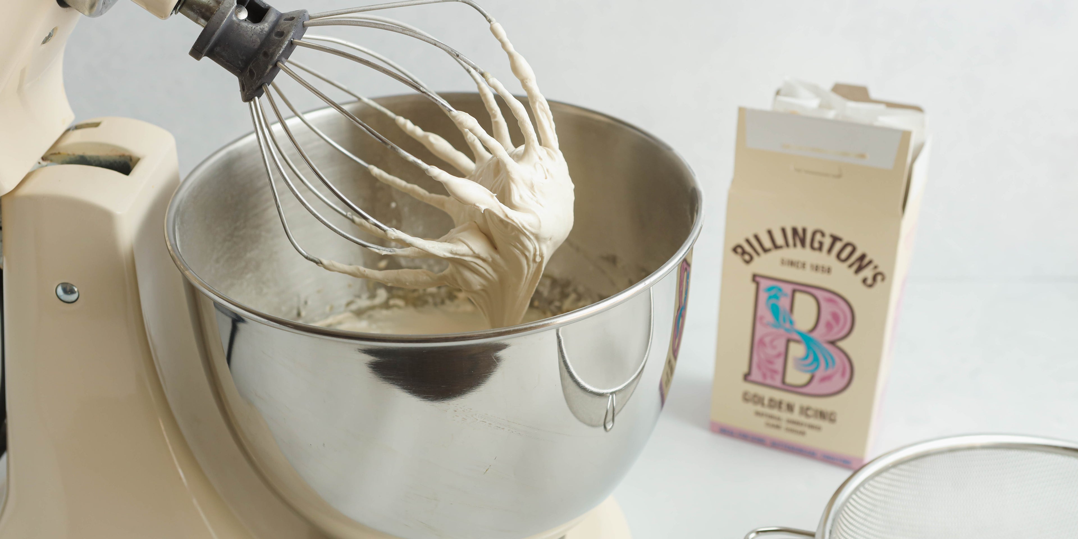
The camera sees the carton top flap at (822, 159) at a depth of 490mm.
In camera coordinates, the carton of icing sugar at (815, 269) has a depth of 513mm.
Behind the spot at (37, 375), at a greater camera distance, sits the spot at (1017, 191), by 261mm.
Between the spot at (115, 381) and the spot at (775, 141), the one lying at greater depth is the spot at (775, 141).
